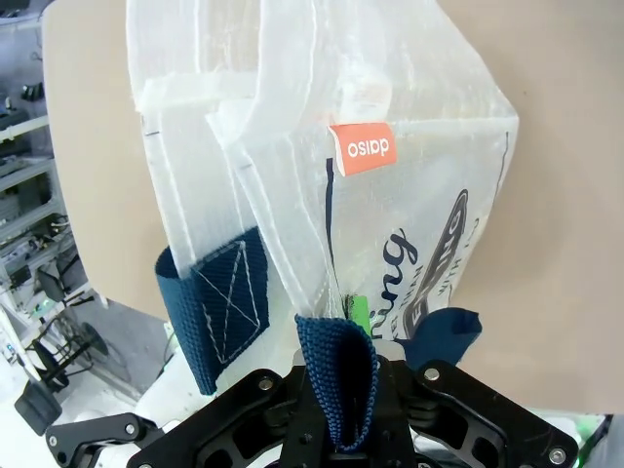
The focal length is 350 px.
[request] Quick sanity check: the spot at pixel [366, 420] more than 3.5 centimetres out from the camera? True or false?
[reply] True
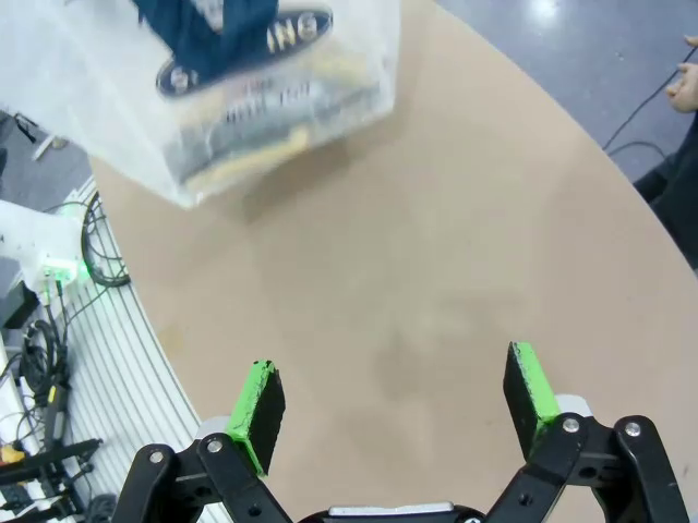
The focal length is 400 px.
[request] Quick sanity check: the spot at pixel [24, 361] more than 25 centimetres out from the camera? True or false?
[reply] True
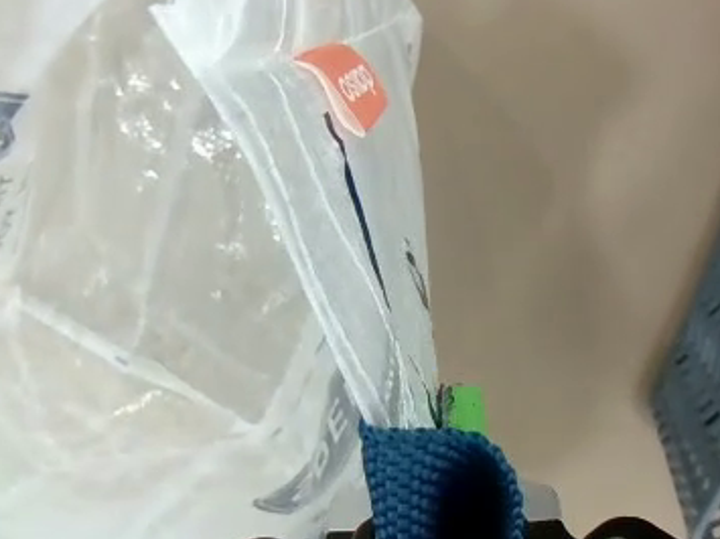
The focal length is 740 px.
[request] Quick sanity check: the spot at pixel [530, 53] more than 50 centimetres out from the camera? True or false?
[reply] False
